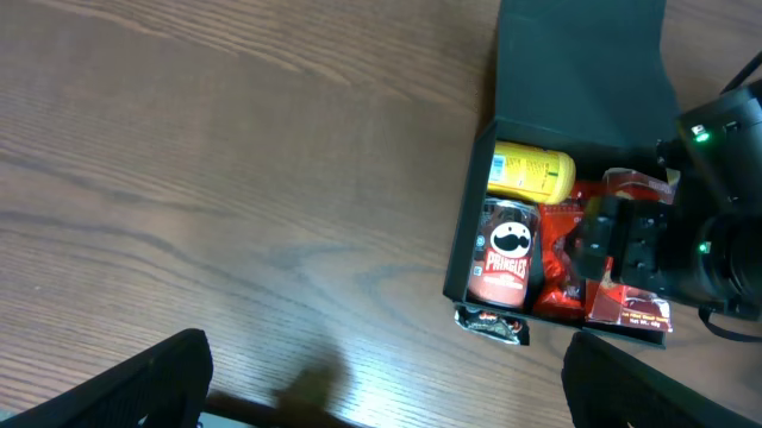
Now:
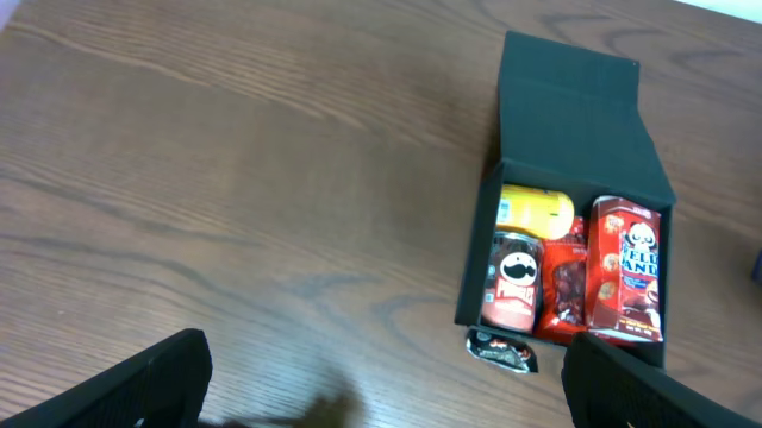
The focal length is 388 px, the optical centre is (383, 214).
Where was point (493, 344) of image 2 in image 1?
[482, 316]
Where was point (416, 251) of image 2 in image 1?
[402, 218]
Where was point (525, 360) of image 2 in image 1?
[516, 333]
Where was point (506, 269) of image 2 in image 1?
[497, 240]
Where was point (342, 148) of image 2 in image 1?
[321, 105]
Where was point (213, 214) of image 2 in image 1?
[185, 183]
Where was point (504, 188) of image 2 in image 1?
[497, 146]
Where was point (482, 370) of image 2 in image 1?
[471, 341]
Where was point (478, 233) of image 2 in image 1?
[468, 200]
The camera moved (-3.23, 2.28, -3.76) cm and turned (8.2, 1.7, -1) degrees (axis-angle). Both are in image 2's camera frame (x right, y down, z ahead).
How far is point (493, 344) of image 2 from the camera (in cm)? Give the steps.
In image 1: (482, 316)
Lens distortion: small
With the camera's turn undone = (482, 316) rotated by (-8.2, -1.7, 1) degrees = (472, 379)
Parallax in y = 379 - 344 = 35 px
Pixels from centre = 379 - 214 = 165 px
Depth = (focal length · move down - pixels from centre · move ahead) / parallax = (388 · 2.28 - 165 · (-3.76)) / 35 = (884.64 - (-620.4)) / 35 = 1505.04 / 35 = 43.0 cm
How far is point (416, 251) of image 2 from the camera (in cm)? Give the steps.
In image 1: (402, 218)
Lens distortion: small
With the camera's turn undone = (402, 218) rotated by (-8.2, -1.7, 1) degrees = (390, 274)
Parallax in x = 390 - 416 = -26 px
Pixels from centre = 390 - 383 = 7 px
Depth = (focal length · move right - pixels from centre · move ahead) / parallax = (388 · (-3.23) - 7 · (-3.76)) / (-26) = (-1253.24 - (-26.32)) / (-26) = -1226.92 / (-26) = 47.2 cm
